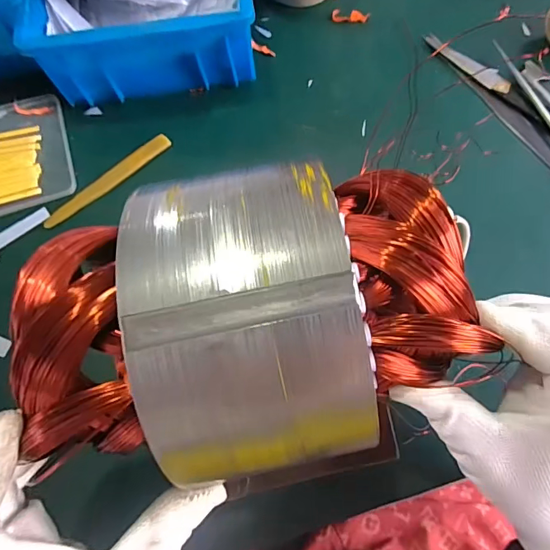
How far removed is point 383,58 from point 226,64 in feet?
0.53

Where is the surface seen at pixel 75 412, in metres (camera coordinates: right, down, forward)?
(-0.085, 0.059, 0.208)

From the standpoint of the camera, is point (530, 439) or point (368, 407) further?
point (530, 439)

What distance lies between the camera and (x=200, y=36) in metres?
0.38

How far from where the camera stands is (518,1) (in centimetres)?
44.5

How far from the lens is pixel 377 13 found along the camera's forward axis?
1.498 feet

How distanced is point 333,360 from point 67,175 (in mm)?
356

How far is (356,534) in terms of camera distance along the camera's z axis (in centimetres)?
46.4

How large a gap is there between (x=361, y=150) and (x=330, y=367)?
0.28 metres

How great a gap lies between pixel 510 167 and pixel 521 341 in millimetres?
256

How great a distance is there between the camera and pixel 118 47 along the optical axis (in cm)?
38.9

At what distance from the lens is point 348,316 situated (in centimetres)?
16.3

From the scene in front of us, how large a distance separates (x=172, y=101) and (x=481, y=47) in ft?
1.08

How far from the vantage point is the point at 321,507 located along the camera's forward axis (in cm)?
32.3

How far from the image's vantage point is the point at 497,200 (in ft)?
1.23

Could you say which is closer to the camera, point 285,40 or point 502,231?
point 502,231

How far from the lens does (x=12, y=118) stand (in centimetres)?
45.0

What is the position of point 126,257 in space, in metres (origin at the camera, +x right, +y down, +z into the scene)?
(-0.055, -0.008, 0.174)

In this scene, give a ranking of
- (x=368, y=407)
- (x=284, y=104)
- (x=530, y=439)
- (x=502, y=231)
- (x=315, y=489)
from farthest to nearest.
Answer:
(x=284, y=104) > (x=502, y=231) > (x=315, y=489) > (x=530, y=439) > (x=368, y=407)

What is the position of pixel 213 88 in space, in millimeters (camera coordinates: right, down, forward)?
(-60, -192, 444)

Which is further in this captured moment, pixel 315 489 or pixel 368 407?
pixel 315 489

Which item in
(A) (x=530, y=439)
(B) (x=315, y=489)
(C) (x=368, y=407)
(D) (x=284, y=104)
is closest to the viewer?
(C) (x=368, y=407)

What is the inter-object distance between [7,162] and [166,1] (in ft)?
0.68
